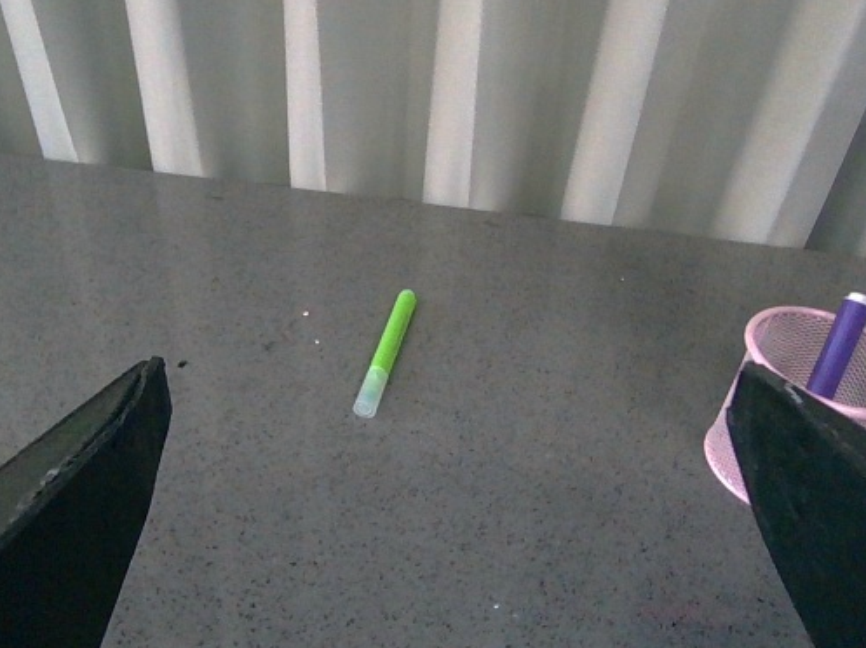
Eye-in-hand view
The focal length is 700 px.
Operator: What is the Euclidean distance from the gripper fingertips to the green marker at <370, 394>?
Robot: 38.2 cm.
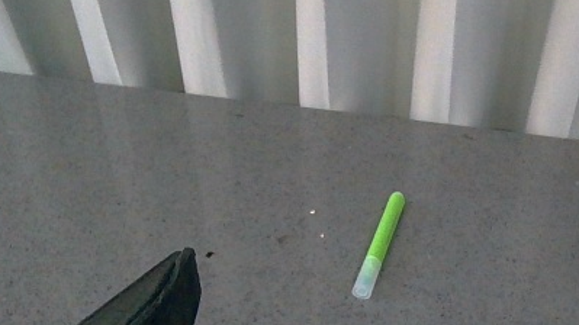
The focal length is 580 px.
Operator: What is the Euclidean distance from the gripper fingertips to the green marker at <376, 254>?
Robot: 39.8 cm.
